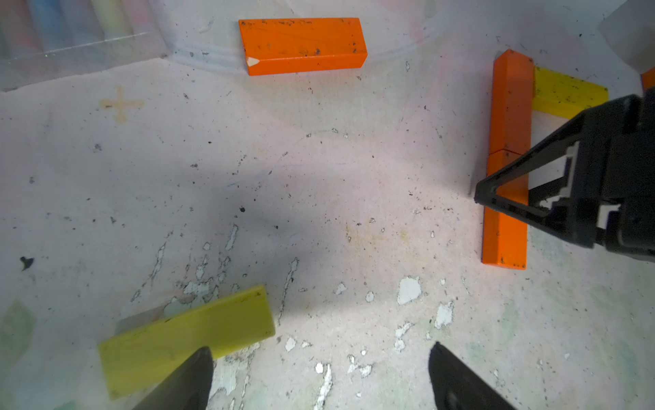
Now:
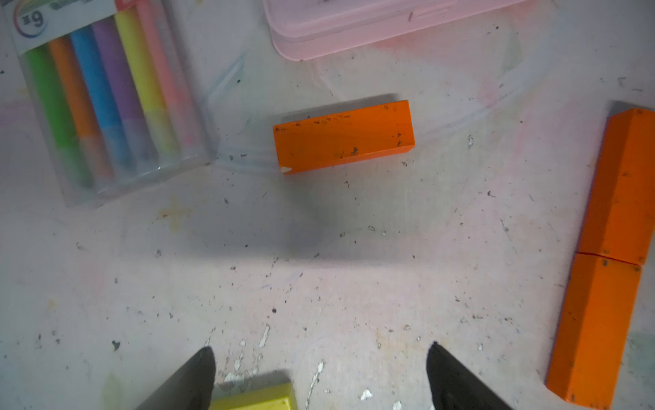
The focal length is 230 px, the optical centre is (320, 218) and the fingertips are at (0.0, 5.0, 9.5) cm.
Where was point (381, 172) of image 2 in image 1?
[340, 82]
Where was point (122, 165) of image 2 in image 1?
[52, 34]
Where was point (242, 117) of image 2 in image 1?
[203, 17]
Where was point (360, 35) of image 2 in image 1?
out of view
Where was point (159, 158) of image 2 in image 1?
[104, 36]
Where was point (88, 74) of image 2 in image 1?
out of view
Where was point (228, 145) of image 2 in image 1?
[187, 42]
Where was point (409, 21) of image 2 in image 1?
out of view
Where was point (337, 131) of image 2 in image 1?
[301, 33]
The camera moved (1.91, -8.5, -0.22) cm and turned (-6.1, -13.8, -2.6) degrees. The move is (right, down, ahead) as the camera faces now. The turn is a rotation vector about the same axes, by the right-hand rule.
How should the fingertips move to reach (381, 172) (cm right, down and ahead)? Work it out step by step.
Match in image 1: (340, 82)
Lens distortion: small
With the camera's turn undone = (340, 82) rotated by (6.1, 13.8, 2.6) degrees = (410, 40)
Parallax in y = 40 - 172 = -132 px
Pixels from centre = 40 - 218 = -178 px
Depth = (focal length * move down - pixels from centre * move ahead) / parallax = (230 * (-8.5) - (-178) * (-0.22)) / (-132) = (-1955 - 39.16) / (-132) = -1994.16 / (-132) = 15.1 cm
Right of the camera: about 4.1 cm
Down from the camera: about -2.9 cm
From the fingertips = (right, down, depth) - fingertips = (4.1, -2.9, 15.1) - (0.0, 5.0, 9.5) = (4.1, -7.9, 5.6) cm
Would the fingertips close on that exact spot? no
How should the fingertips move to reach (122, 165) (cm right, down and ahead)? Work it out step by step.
Match in image 1: (52, 34)
Lens distortion: small
With the camera's turn undone = (52, 34) rotated by (6.1, 13.8, 2.6) degrees = (147, 26)
Parallax in y = 26 - 165 = -139 px
Pixels from centre = 26 - 218 = -192 px
Depth = (focal length * move down - pixels from centre * move ahead) / parallax = (230 * (-8.5) - (-192) * (-0.22)) / (-139) = (-1955 - 42.24) / (-139) = -1997.24 / (-139) = 14.4 cm
Right of the camera = (x - centre x) * depth / focal length = (122 - 320) * 14.4 / 230 = -12.4 cm
Down from the camera = (y - centre y) * depth / focal length = (165 - 218) * 14.4 / 230 = -3.3 cm
From the fingertips = (right, down, depth) - fingertips = (-12.4, -3.3, 14.4) - (0.0, 5.0, 9.5) = (-12.4, -8.3, 4.9) cm
Would the fingertips close on that exact spot? no
